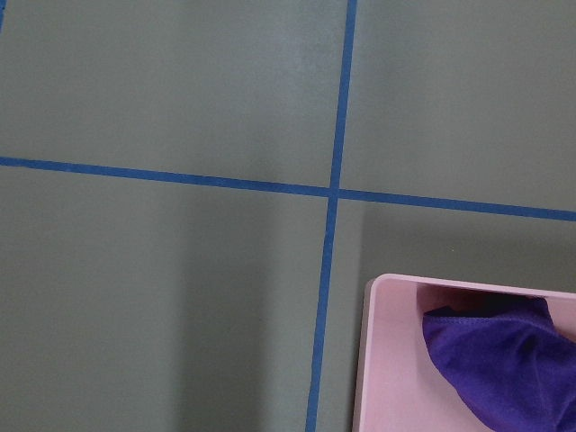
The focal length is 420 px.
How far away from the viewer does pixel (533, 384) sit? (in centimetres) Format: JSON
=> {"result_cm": 36.9}
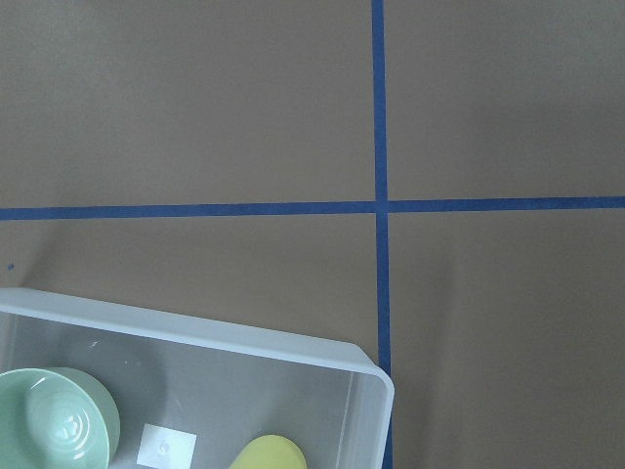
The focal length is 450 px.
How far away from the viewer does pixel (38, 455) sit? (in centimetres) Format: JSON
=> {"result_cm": 37.9}
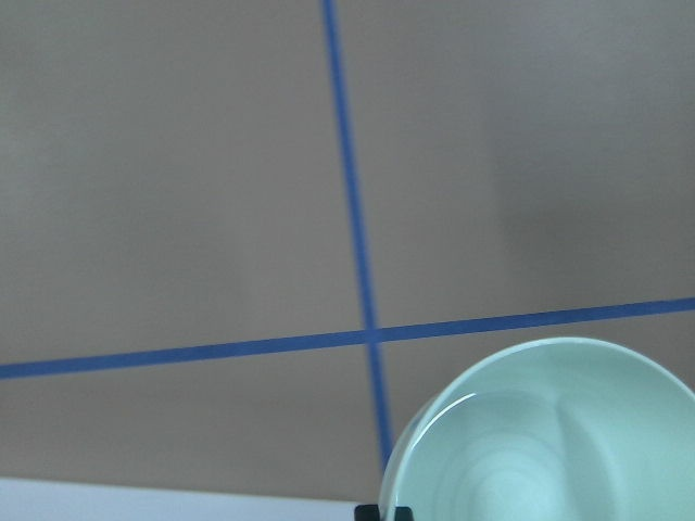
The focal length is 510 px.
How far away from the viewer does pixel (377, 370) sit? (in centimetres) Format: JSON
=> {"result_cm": 36.2}
